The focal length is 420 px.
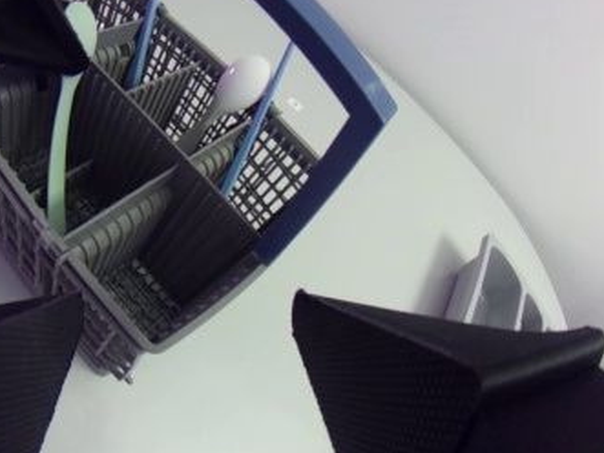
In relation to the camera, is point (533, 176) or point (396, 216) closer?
point (396, 216)

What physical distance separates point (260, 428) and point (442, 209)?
38.2 centimetres

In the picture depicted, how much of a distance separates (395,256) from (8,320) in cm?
40.5

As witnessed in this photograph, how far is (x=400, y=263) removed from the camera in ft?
1.421

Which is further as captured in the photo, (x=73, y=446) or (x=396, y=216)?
(x=396, y=216)

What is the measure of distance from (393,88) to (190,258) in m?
0.520

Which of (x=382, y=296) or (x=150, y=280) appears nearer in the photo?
(x=150, y=280)

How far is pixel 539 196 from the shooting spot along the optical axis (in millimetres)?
678

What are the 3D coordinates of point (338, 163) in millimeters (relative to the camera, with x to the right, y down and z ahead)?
(13, -22, 145)

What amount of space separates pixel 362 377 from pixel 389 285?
337 millimetres

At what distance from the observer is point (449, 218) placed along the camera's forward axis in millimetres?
541

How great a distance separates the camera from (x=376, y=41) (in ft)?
2.112

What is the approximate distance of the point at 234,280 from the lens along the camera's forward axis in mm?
185

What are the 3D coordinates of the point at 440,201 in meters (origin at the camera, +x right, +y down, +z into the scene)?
(0.191, -0.030, 0.545)

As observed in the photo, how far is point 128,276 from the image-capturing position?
24.8 centimetres

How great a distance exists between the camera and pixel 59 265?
0.153 metres

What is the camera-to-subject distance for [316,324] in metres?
0.100

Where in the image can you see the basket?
(484, 282)
